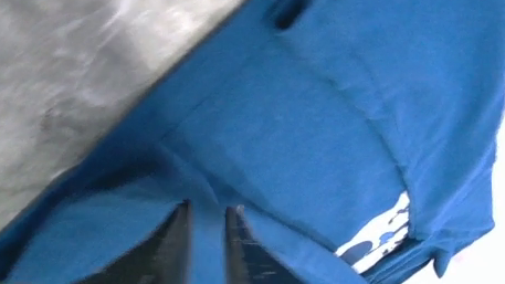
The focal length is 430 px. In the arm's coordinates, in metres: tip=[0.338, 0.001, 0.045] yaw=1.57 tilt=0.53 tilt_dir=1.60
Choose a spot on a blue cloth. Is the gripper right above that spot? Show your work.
Blue cloth: pixel (345, 94)
Where the gripper would land: (168, 153)
Gap right in the image ≈ 0.084 m
Gap up in the image ≈ -0.003 m
Image right, in the arm's axes = (cos(yaw), sin(yaw)) = (cos(1.57), sin(1.57)) = (0.001, 1.000)
Image up, in the arm's axes = (-sin(yaw), cos(yaw)) = (-1.000, 0.001)
Move = gap right × image right + gap up × image up = 0.084 × (0.001, 1.000) + (-0.003) × (-1.000, 0.001) = (0.003, 0.084) m
Goal = tip + move = (0.338, 0.001) + (0.003, 0.084) = (0.341, 0.085) m
Length of the move = √(0.003² + 0.084²) = 0.084 m
Lined up (within 0.02 m)? 0.084 ≥ 0.02, so no
